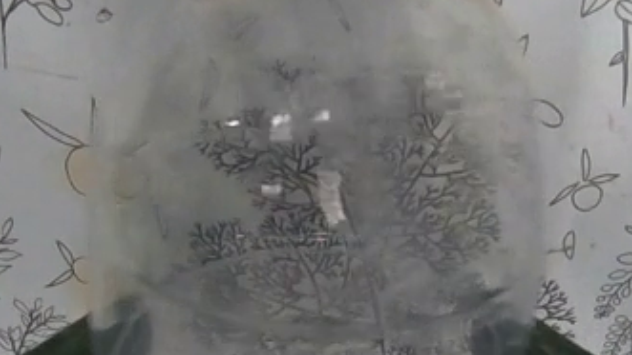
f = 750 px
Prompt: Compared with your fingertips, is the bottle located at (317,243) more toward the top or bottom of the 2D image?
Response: top

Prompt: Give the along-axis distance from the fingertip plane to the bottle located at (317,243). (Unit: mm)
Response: 8

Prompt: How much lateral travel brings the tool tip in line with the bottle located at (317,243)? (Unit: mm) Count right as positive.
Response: +2

